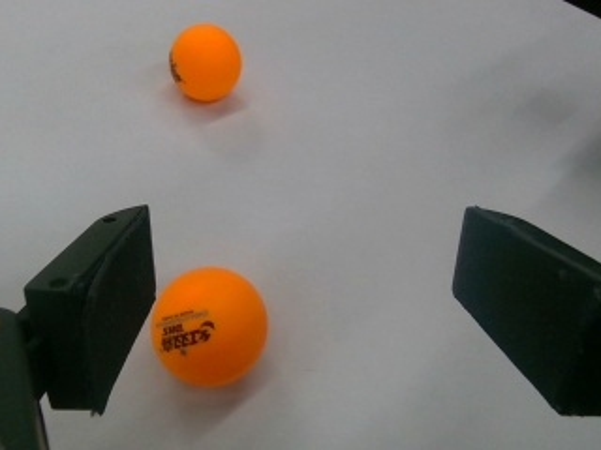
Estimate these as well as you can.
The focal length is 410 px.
i need the depth for point column 547, row 68
Roughly 34.4 cm.
i need the depth for point column 21, row 199
Roughly 17.2 cm.
i need the depth for point column 290, row 240
Roughly 19.3 cm.
i need the depth for point column 498, row 370
Roughly 17.9 cm.
i need the depth for point column 350, row 345
Roughly 17.0 cm.
i need the depth for point column 36, row 96
Roughly 20.9 cm.
